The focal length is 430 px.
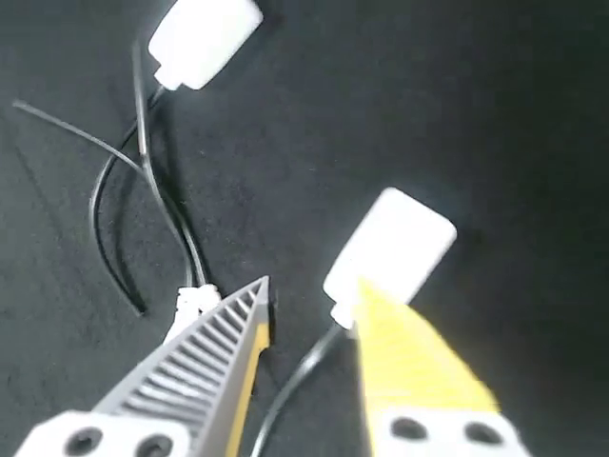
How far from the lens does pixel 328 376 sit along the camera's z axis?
7.22 inches

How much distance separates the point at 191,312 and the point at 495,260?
13.3cm

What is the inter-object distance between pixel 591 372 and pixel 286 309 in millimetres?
118

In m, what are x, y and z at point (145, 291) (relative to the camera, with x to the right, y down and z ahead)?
(-0.073, 0.034, 0.213)

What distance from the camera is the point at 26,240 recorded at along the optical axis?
0.786ft

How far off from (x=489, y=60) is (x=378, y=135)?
0.174 ft

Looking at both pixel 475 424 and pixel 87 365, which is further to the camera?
pixel 87 365

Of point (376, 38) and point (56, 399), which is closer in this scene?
point (376, 38)

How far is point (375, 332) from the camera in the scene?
0.11 meters

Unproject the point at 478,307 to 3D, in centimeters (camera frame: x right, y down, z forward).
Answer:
(7.2, 3.3, 17.0)

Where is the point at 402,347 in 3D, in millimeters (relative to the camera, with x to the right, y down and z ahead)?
(25, 28, 100)

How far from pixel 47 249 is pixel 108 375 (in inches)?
2.99

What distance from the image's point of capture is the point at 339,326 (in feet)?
0.60

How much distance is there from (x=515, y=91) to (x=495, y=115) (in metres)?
0.01

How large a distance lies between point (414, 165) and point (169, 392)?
136 millimetres

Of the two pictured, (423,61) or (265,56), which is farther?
(265,56)

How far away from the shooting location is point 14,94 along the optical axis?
0.836 ft

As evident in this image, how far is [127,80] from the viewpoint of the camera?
230mm

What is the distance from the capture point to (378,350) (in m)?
0.10

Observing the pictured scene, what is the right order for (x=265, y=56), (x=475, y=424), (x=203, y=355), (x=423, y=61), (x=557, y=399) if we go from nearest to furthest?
1. (x=475, y=424)
2. (x=203, y=355)
3. (x=557, y=399)
4. (x=423, y=61)
5. (x=265, y=56)

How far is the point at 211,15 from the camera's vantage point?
204 mm

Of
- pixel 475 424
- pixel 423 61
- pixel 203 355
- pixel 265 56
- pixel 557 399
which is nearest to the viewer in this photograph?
pixel 475 424

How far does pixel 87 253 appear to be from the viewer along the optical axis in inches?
8.90
